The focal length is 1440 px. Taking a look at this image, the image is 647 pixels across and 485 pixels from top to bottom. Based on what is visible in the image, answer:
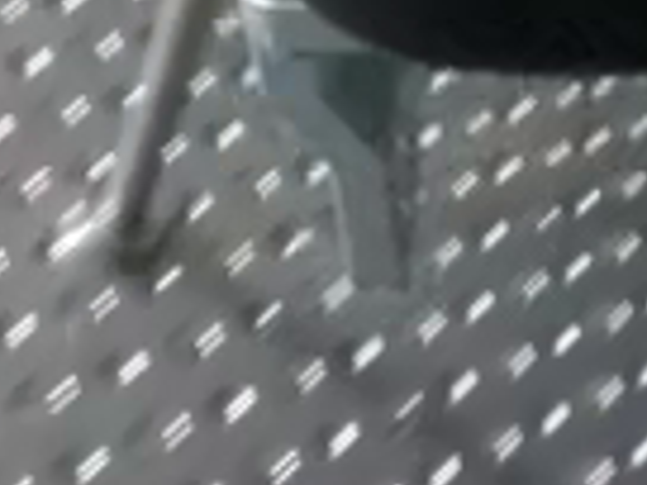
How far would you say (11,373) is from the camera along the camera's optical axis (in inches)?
10.27

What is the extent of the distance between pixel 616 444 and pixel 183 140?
107mm

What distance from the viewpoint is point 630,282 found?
0.312 m

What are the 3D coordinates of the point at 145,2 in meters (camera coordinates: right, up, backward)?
(-0.038, 0.052, -0.321)

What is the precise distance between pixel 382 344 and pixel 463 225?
0.123 ft

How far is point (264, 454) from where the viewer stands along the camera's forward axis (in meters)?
0.264

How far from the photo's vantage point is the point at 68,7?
0.317 meters

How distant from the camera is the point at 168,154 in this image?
0.981ft

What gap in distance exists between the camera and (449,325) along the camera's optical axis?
292 mm

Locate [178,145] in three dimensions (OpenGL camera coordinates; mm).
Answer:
(-29, 20, -301)

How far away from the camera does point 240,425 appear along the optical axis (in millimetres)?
266

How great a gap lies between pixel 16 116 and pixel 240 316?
0.059m

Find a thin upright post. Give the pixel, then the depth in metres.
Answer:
(154,97), 0.254 metres

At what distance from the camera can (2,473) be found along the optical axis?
0.250 metres
